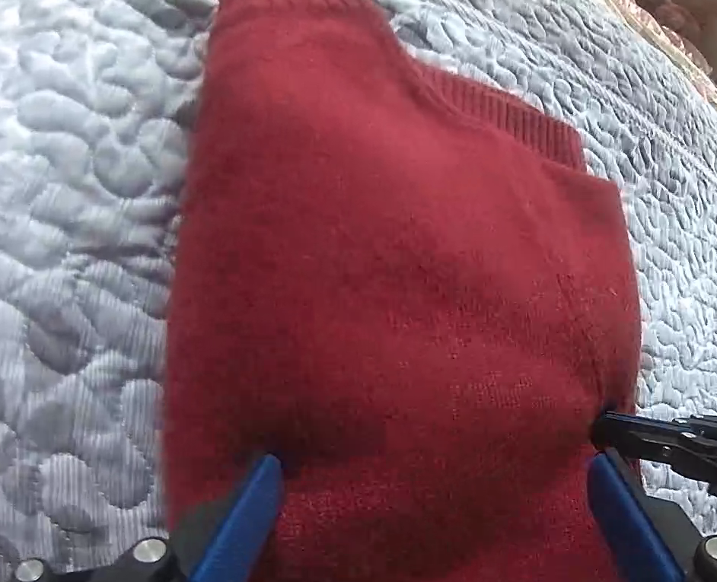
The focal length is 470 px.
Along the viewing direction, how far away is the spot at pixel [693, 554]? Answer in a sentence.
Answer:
The distance between the lens and the spot at pixel [693, 554] is 59 mm.
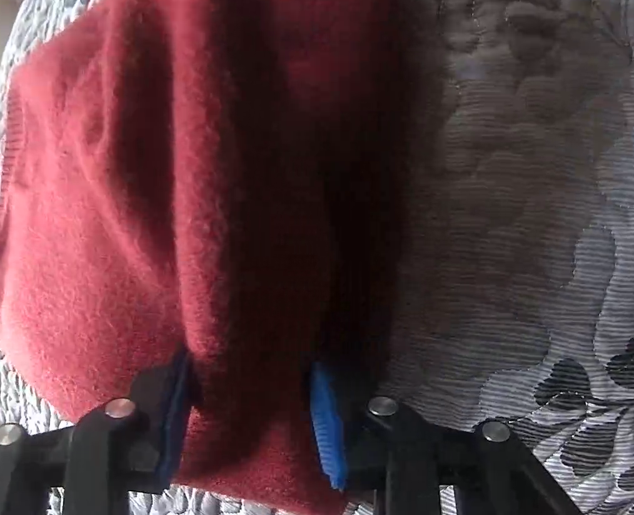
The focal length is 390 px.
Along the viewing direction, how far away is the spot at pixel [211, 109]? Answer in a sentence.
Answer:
The distance between the lens and the spot at pixel [211, 109] is 87 mm.
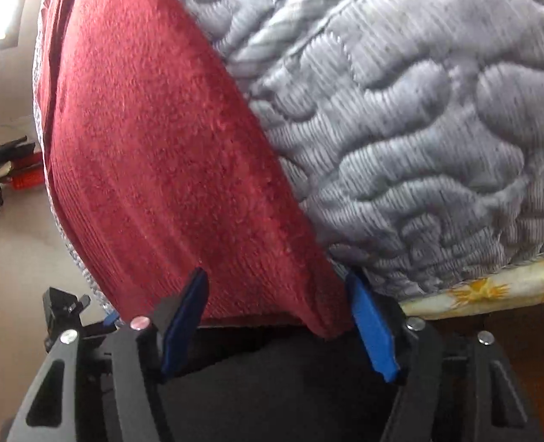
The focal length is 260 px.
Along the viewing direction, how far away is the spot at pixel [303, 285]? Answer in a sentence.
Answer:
The distance between the lens and the spot at pixel [303, 285] is 119 mm.
